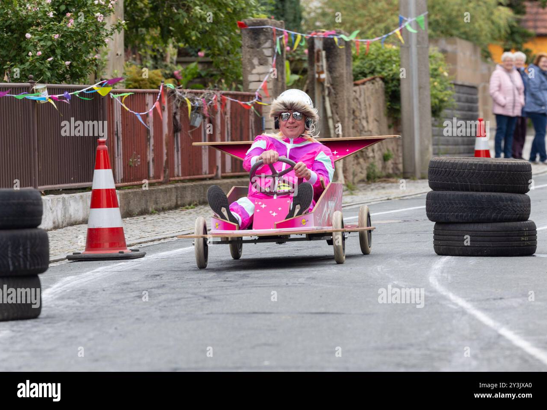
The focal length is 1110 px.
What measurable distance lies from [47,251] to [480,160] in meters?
4.32

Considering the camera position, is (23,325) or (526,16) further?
(526,16)

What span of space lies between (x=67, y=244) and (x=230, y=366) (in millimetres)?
7102

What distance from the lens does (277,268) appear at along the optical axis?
9.66 m

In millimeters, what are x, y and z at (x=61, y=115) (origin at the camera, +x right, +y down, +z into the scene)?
(-2783, -1177, 14589)

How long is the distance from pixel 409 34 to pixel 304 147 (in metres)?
12.2

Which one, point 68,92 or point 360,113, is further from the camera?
point 360,113

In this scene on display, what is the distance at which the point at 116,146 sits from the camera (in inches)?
624

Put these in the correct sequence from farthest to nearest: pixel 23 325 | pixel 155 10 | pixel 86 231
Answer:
pixel 155 10, pixel 86 231, pixel 23 325

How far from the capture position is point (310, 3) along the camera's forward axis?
131 ft

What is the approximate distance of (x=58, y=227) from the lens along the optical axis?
1404 cm

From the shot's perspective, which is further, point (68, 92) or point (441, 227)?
point (68, 92)

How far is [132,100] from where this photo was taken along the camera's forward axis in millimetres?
16268

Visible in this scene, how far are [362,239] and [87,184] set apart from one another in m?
5.93

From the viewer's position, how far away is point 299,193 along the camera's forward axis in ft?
32.0

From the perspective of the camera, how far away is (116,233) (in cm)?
1120

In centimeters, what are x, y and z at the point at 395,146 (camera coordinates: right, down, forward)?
(259, -123, 2350)

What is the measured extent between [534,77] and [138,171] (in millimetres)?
10784

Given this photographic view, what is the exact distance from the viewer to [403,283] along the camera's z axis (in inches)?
328

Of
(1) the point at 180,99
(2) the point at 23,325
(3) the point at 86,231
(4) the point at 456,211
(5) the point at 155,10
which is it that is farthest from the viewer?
(5) the point at 155,10

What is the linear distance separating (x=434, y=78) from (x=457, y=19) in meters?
13.2

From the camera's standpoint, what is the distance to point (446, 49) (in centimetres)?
3371
